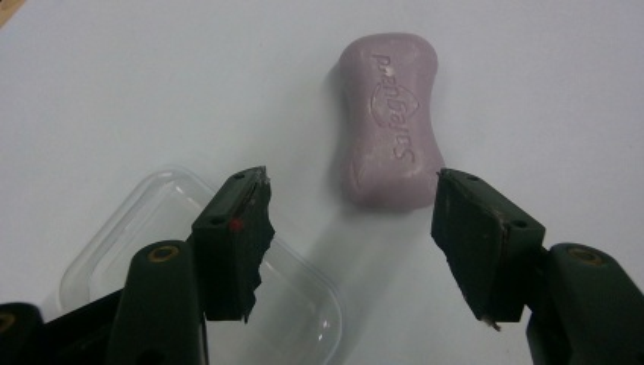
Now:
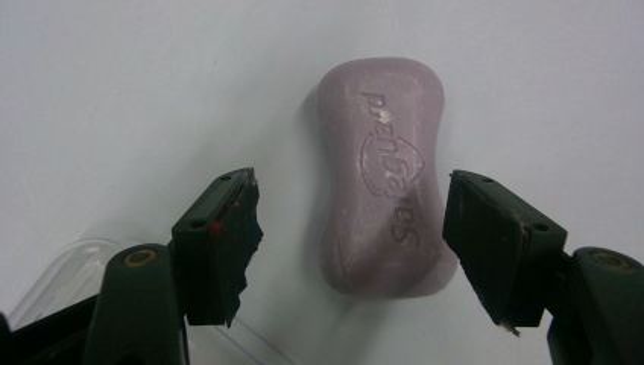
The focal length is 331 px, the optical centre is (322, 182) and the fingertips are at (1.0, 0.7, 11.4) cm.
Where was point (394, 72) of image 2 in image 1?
[397, 40]
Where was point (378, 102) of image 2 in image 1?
[385, 61]
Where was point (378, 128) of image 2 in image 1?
[385, 79]
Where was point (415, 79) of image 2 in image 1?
[413, 45]
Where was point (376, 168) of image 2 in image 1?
[382, 108]
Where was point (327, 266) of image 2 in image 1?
[345, 181]
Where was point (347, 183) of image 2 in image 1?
[360, 119]
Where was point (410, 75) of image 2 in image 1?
[410, 42]
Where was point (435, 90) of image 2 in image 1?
[429, 53]
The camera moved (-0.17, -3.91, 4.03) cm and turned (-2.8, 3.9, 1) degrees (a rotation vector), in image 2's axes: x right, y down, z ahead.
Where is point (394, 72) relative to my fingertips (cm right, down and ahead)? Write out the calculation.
Match in image 1: (397, 40)
Lens distortion: small
With the camera's turn undone = (397, 40) rotated by (2.8, -3.9, -1) degrees = (372, 21)
Parallax in y = 21 - 72 = -51 px
Pixels from centre = 21 - 182 = -161 px
Depth = (focal length × move down - pixels from centre × move ahead) / parallax = (331 × (-3.91) - (-161) × 4.03) / (-51) = (-1294.21 - (-648.83)) / (-51) = -645.38 / (-51) = 12.7 cm
Right of the camera = (x - centre x) × depth / focal length = (394 - 322) × 12.7 / 331 = 2.8 cm
Down from the camera = (y - centre y) × depth / focal length = (72 - 182) × 12.7 / 331 = -4.2 cm
Offset = (right, down, depth) - fingertips = (2.8, -4.2, 12.7) - (1.0, 0.7, 11.4) = (1.8, -4.9, 1.3) cm
Between the fingers? no
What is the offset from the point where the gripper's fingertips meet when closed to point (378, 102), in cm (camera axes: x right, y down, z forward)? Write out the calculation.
Match in image 1: (385, 61)
Lens distortion: small
With the camera's turn undone = (385, 61) rotated by (2.8, -3.9, -1) degrees = (361, 43)
Parallax in y = 43 - 102 = -59 px
Pixels from centre = 43 - 182 = -139 px
Depth = (focal length × move down - pixels from centre × move ahead) / parallax = (331 × (-3.91) - (-139) × 4.03) / (-59) = (-1294.21 - (-560.17)) / (-59) = -734.04 / (-59) = 12.4 cm
Right of the camera = (x - centre x) × depth / focal length = (378 - 322) × 12.4 / 331 = 2.1 cm
Down from the camera = (y - centre y) × depth / focal length = (102 - 182) × 12.4 / 331 = -3.0 cm
Offset = (right, down, depth) - fingertips = (2.1, -3.0, 12.4) - (1.0, 0.7, 11.4) = (1.1, -3.7, 1.0) cm
Between the fingers? no
